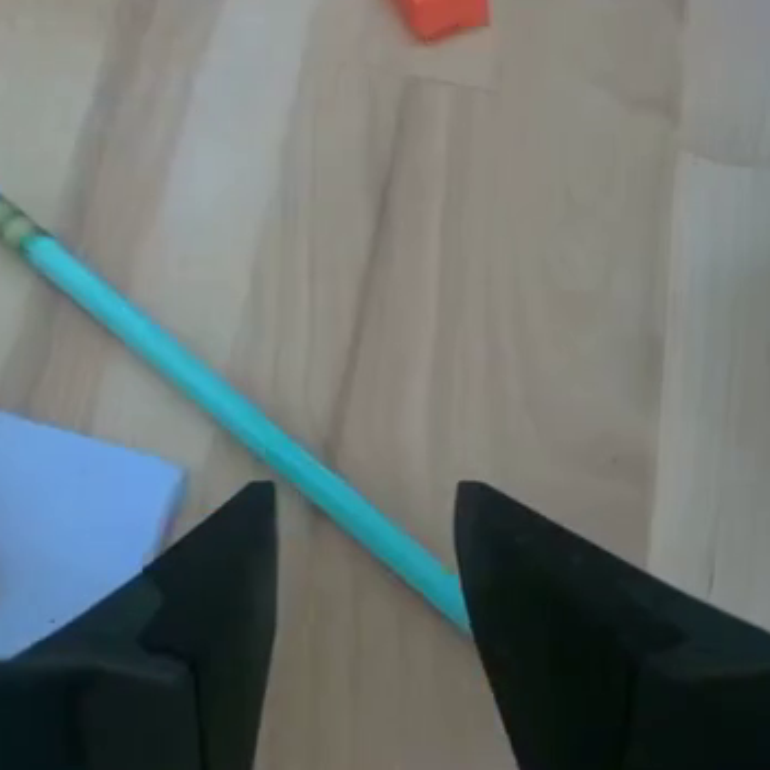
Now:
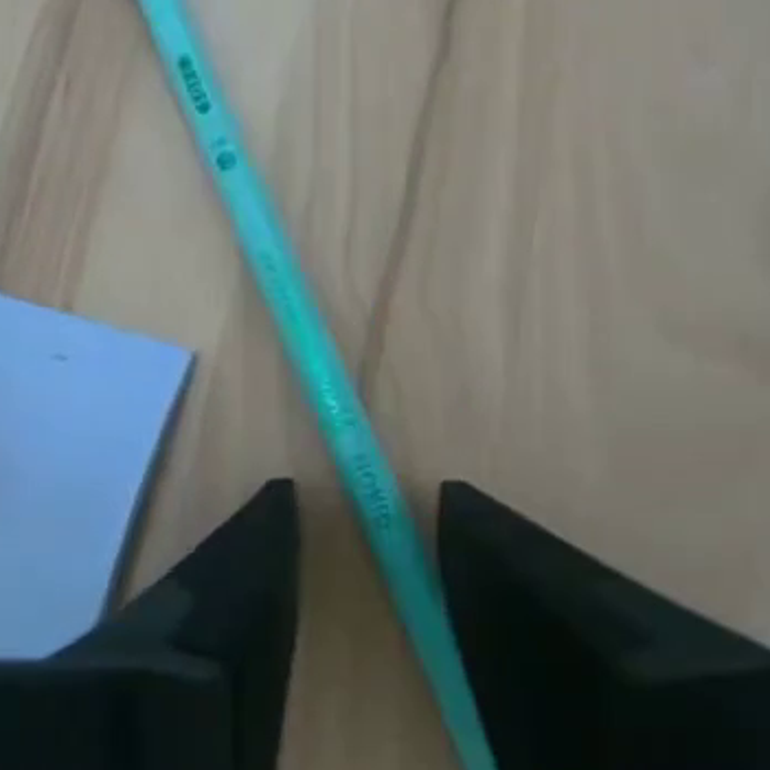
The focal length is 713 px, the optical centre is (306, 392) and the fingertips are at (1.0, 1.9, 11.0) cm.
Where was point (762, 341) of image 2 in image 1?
[625, 455]
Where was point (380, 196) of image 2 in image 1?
[331, 348]
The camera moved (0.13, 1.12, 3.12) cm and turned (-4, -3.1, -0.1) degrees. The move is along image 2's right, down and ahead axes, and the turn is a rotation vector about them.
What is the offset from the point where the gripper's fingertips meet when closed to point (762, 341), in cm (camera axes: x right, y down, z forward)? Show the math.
Same point in image 1: (625, 455)
Lens distortion: small
With the camera's turn undone = (625, 455) rotated by (4, 3.1, 0.1) degrees = (671, 407)
Disparity in x = 671 - 762 = -91 px
Pixels from centre = 671 - 306 = 365 px
Depth = (focal length · move right - pixels from centre · move ahead) / disparity = (713 · 0.13 - 365 · 3.12) / (-91) = (92.69 - 1138.8) / (-91) = -1046.11 / (-91) = 11.5 cm
Right of the camera = (x - centre x) · depth / focal length = (762 - 306) · 11.5 / 713 = 7.4 cm
Down from the camera = (y - centre y) · depth / focal length = (341 - 392) · 11.5 / 713 = -0.8 cm
From the fingertips = (right, down, depth) - fingertips = (7.4, -0.8, 11.5) - (1.0, 1.9, 11.0) = (6.4, -2.7, 0.5) cm
Between the fingers? no
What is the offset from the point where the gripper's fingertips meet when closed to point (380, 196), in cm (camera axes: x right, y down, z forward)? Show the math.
Same point in image 1: (331, 348)
Lens distortion: small
With the camera's turn undone = (331, 348) rotated by (4, 3.1, 0.1) degrees = (370, 298)
Disparity in y = 298 - 196 = 102 px
Pixels from centre = 298 - 392 = -94 px
Depth = (focal length · move down - pixels from centre · move ahead) / disparity = (713 · 1.12 - (-94) · 3.12) / 102 = (798.56 - (-293.28)) / 102 = 1091.84 / 102 = 10.7 cm
Right of the camera = (x - centre x) · depth / focal length = (380 - 306) · 10.7 / 713 = 1.1 cm
Down from the camera = (y - centre y) · depth / focal length = (196 - 392) · 10.7 / 713 = -2.9 cm
From the fingertips = (right, down, depth) - fingertips = (1.1, -2.9, 10.7) - (1.0, 1.9, 11.0) = (0.1, -4.8, -0.3) cm
Between the fingers? no
